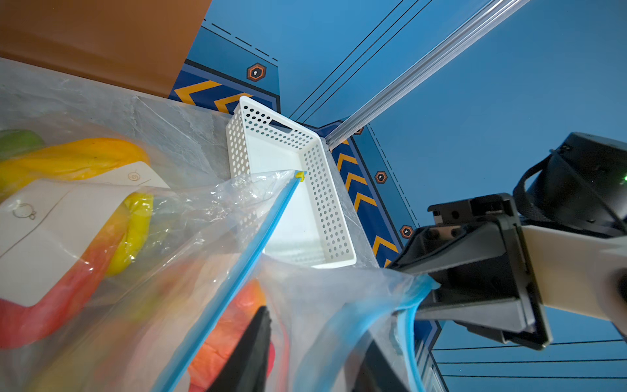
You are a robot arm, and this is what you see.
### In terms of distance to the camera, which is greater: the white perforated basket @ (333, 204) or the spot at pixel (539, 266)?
white perforated basket @ (333, 204)

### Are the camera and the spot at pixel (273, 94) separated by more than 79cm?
no

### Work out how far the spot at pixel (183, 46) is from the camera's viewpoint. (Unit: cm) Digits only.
37

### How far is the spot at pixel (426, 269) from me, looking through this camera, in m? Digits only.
0.14

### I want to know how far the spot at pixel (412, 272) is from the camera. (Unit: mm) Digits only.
143

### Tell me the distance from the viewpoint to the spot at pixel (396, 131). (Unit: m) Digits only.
0.75

